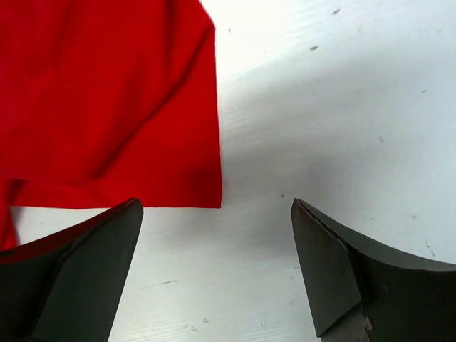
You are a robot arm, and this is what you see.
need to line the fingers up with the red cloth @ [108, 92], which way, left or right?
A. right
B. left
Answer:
B
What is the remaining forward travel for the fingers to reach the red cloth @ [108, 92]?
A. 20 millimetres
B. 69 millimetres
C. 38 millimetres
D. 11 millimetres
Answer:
B
